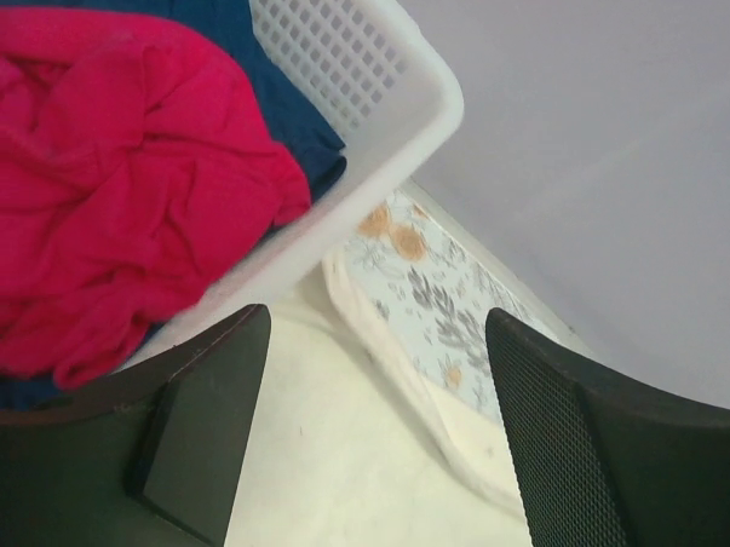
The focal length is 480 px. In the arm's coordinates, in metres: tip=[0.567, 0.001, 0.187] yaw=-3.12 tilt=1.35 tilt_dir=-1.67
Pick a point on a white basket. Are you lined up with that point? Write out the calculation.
White basket: at (329, 23)
Going straight down, the gripper lands at: (246, 395)
Error right in the picture: about 0.006 m
Error up in the picture: about 0.226 m
Picture right, in the arm's axes = (cos(yaw), sin(yaw)) = (cos(-3.12), sin(-3.12)) = (-1.000, -0.022)
Picture up, in the arm's axes = (-sin(yaw), cos(yaw)) = (0.022, -1.000)
Move = error right * picture right + error up * picture up = 0.006 * (-1.000, -0.022) + 0.226 * (0.022, -1.000) = (-0.001, -0.226) m
Goal = tip + move = (0.567, 0.001) + (-0.001, -0.226) = (0.566, -0.225) m
Length of the move = sqrt((-0.001)^2 + (-0.226)^2) = 0.226 m
Lined up (within 0.02 m)? 0.226 >= 0.02, so no
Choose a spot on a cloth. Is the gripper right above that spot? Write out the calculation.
Cloth: at (211, 3)
Going straight down, the gripper lands at: (246, 395)
Error right in the picture: about -0.067 m
Error up in the picture: about 0.231 m
Picture right, in the arm's axes = (cos(yaw), sin(yaw)) = (cos(-3.12), sin(-3.12)) = (-1.000, -0.022)
Picture up, in the arm's axes = (-sin(yaw), cos(yaw)) = (0.022, -1.000)
Move = error right * picture right + error up * picture up = -0.067 * (-1.000, -0.022) + 0.231 * (0.022, -1.000) = (0.072, -0.230) m
Goal = tip + move = (0.567, 0.001) + (0.072, -0.230) = (0.639, -0.229) m
Length of the move = sqrt(0.072^2 + (-0.230)^2) = 0.241 m
Lined up (within 0.02 m)? 0.241 >= 0.02, so no
